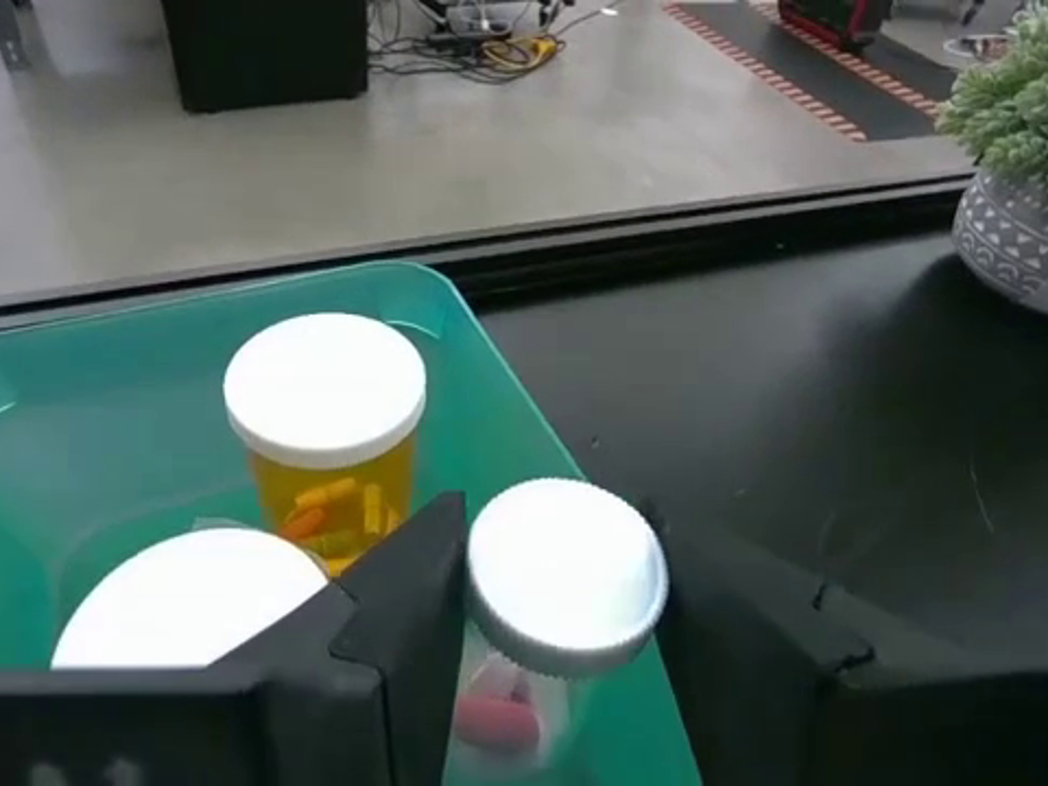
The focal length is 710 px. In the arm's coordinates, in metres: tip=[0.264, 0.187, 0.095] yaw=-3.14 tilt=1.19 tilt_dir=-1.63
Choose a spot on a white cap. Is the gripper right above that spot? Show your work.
White cap: pixel (566, 573)
Where the gripper would land: (558, 522)
Offset right in the picture ≈ -0.003 m
Offset up in the picture ≈ -0.017 m
Picture right, in the arm's axes = (cos(yaw), sin(yaw)) = (cos(-3.14), sin(-3.14)) = (-1.000, -0.002)
Picture up, in the arm's axes = (-sin(yaw), cos(yaw)) = (0.002, -1.000)
Move = offset right · picture right + offset up · picture up = -0.003 · (-1.000, -0.002) + (-0.017) · (0.002, -1.000) = (0.003, 0.017) m
Target = tip + move = (0.264, 0.187) + (0.003, 0.017) = (0.267, 0.204) m
Length of the move = √(0.003² + 0.017²) = 0.017 m
Lined up (within 0.02 m)? 0.017 < 0.02, so yes
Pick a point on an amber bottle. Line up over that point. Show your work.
Amber bottle: pixel (326, 433)
Where the gripper would land: (558, 522)
Offset right in the picture ≈ -0.042 m
Offset up in the picture ≈ 0.037 m
Picture right, in the arm's axes = (cos(yaw), sin(yaw)) = (cos(-3.14), sin(-3.14)) = (-1.000, -0.002)
Picture up, in the arm's axes = (-sin(yaw), cos(yaw)) = (0.002, -1.000)
Move = offset right · picture right + offset up · picture up = -0.042 · (-1.000, -0.002) + 0.037 · (0.002, -1.000) = (0.042, -0.037) m
Target = tip + move = (0.264, 0.187) + (0.042, -0.037) = (0.306, 0.150) m
Length of the move = √(0.042² + (-0.037)²) = 0.056 m
Lined up to begin with (within 0.02 m)? 0.056 ≥ 0.02, so no
